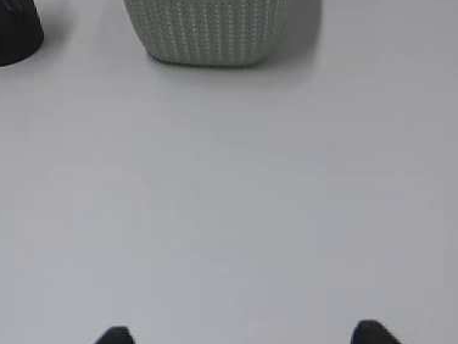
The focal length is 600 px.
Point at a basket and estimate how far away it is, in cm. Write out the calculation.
Location: (233, 29)
Opposite edges: (132, 21), (284, 21)
Size in the image = 284 − 132 = 152 px
Physical size ≈ 12.8 cm
Depth = focal length × physical size ÷ size in the image = 600 × 12.8 ÷ 152 = 50.5 cm
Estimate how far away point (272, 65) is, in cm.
53.2
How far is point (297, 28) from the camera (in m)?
0.565
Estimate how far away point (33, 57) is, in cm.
54.6
